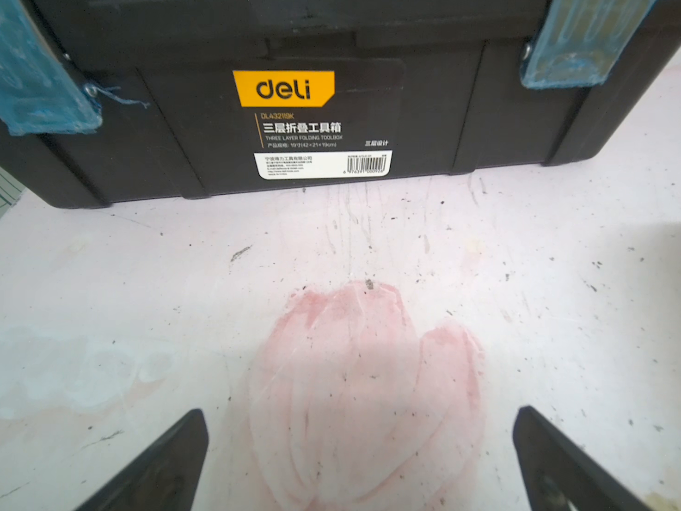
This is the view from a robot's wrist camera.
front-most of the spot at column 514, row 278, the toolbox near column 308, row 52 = toolbox near column 308, row 52
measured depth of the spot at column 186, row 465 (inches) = 3.5
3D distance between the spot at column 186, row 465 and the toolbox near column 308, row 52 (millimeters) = 155
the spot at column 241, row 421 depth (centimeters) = 14.4
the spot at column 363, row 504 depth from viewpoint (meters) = 0.123
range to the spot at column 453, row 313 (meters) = 0.161
